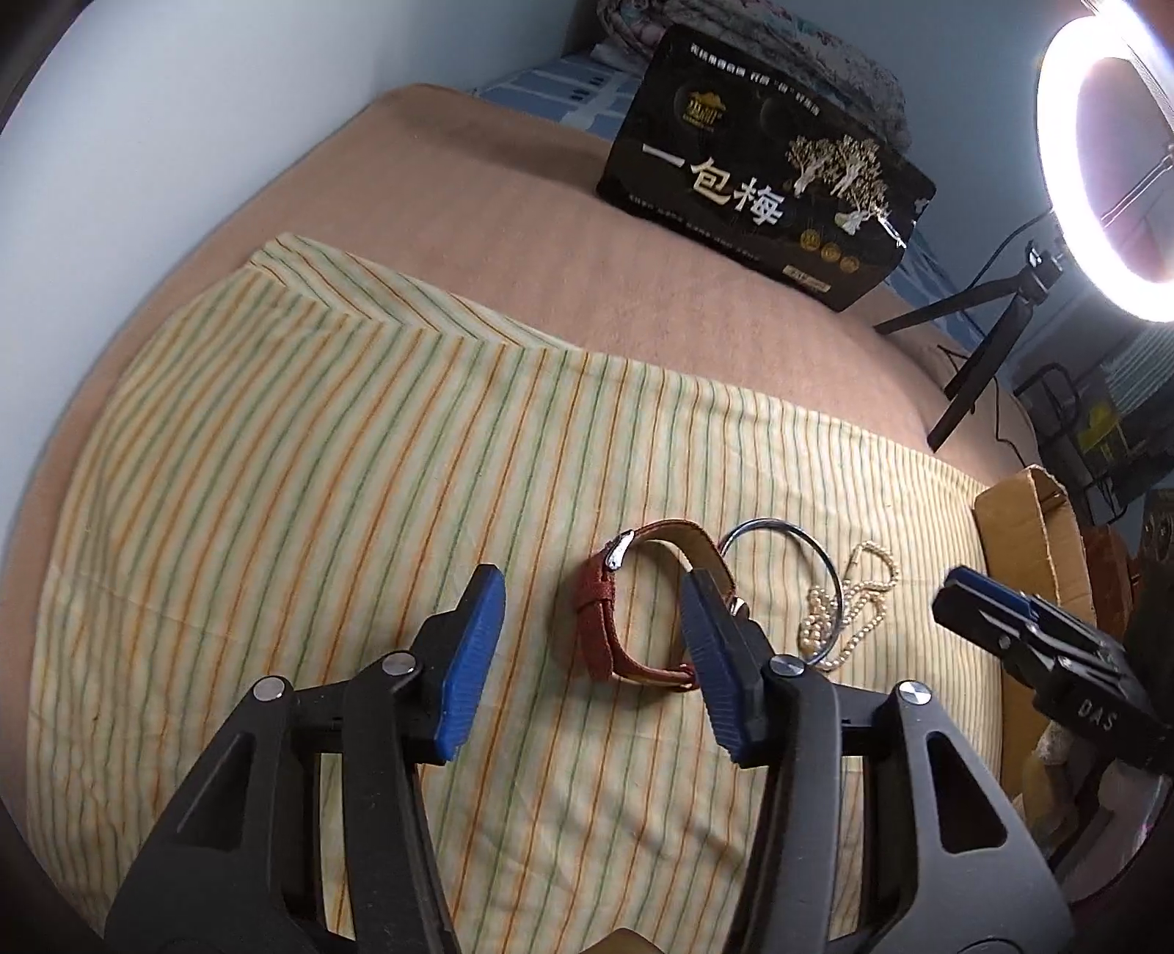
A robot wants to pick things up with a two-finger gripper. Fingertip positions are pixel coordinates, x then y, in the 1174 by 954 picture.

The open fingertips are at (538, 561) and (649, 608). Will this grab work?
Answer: Yes

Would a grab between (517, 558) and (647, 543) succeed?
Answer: No

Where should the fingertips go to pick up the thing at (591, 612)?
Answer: [[547, 580], [639, 600]]

